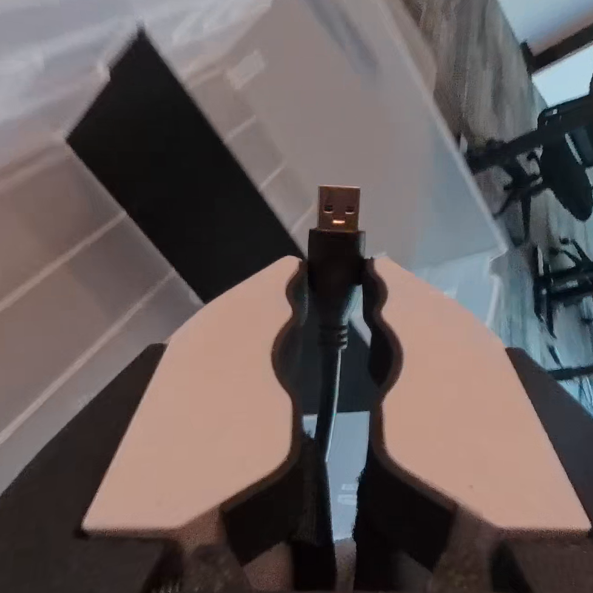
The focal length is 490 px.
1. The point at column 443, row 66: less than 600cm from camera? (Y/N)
Y
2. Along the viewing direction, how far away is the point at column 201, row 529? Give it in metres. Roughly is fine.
0.06m
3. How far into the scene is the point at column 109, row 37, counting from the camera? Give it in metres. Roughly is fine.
0.17m
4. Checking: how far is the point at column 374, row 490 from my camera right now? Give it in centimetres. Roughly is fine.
8cm
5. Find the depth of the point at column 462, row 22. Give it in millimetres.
3193mm
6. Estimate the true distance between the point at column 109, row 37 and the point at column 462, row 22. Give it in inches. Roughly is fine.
146in
